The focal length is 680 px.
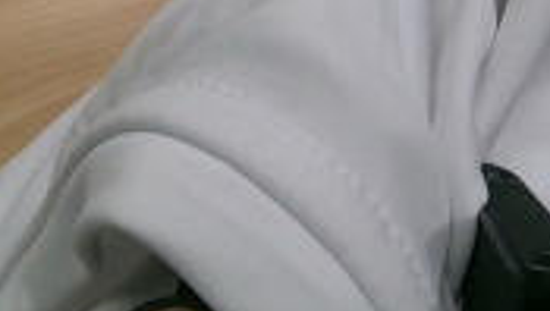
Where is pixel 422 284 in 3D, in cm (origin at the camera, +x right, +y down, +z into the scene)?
(1.8, 1.5, 8.0)

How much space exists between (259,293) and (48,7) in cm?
30.0

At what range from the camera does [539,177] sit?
0.372 feet

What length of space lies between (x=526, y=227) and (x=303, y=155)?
0.029 metres

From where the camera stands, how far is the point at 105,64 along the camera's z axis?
0.330 m

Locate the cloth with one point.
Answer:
(322, 174)

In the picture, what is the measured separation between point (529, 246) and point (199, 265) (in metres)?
0.038

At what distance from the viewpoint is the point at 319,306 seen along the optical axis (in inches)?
3.00

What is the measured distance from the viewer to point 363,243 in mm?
78

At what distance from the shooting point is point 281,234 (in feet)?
0.255

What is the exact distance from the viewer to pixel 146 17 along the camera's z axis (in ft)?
1.137

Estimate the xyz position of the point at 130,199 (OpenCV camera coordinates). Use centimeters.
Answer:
(-1.7, 0.5, 8.0)

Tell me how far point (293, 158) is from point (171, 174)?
0.57 inches

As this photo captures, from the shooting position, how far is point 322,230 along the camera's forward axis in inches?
3.06

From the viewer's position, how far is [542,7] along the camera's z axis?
0.366ft
